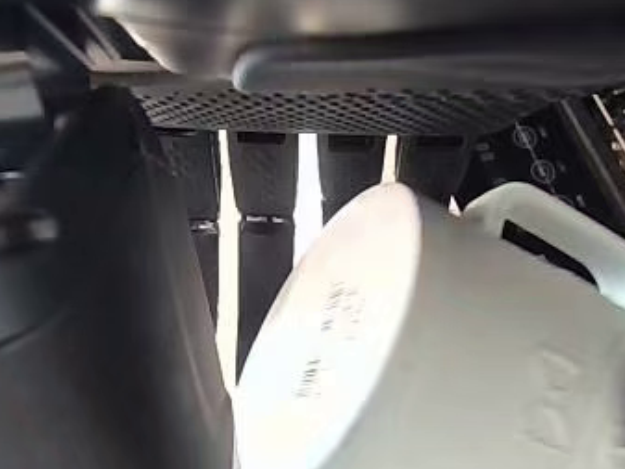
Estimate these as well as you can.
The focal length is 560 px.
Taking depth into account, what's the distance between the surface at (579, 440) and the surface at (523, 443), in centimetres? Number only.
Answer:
1.0
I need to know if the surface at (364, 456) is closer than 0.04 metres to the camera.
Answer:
no
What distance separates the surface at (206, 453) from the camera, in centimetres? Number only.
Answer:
7.1
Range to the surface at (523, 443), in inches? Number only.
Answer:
3.5
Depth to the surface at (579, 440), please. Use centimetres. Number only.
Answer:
9.2
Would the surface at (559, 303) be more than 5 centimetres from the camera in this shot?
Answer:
yes
